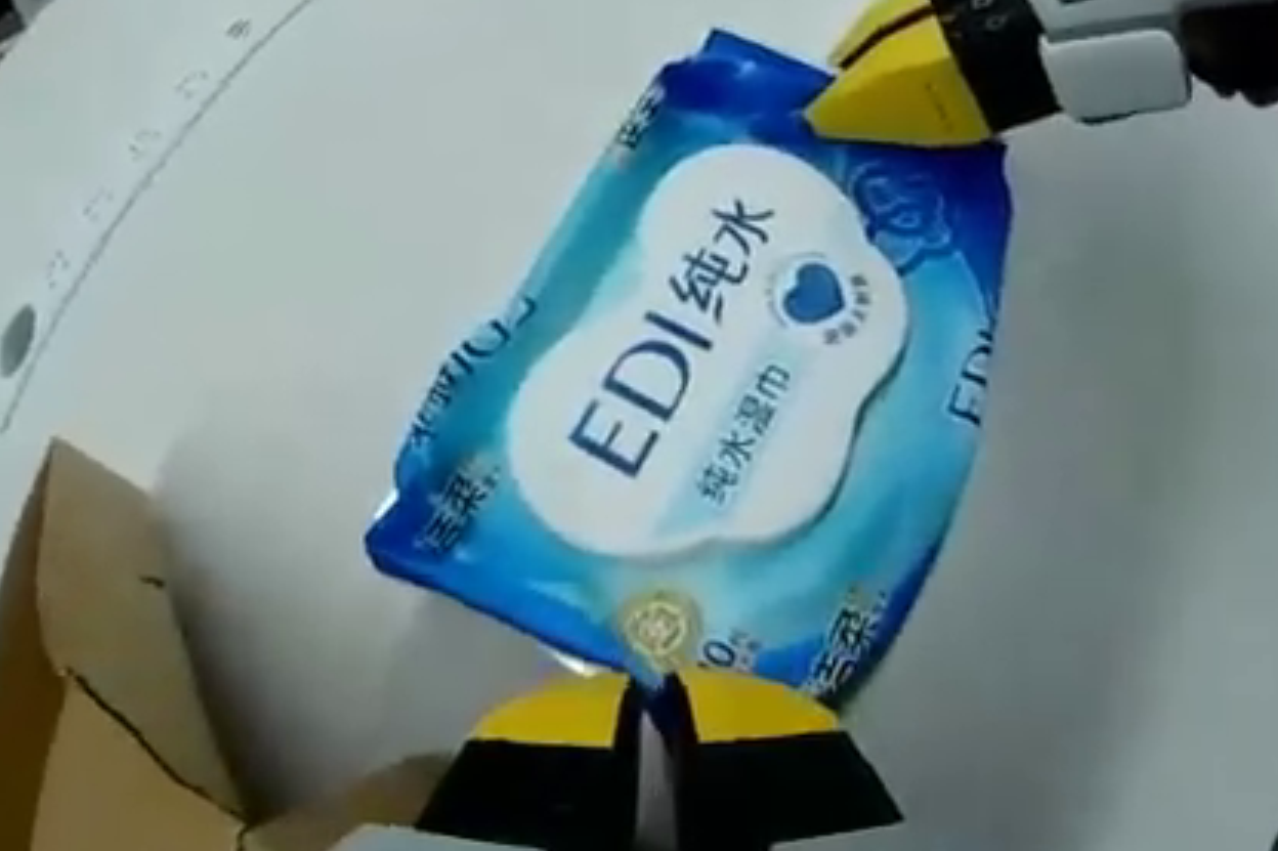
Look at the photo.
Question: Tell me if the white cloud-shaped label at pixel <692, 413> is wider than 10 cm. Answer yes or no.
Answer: No.

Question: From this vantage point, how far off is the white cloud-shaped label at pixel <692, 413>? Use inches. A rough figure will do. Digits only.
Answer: 5

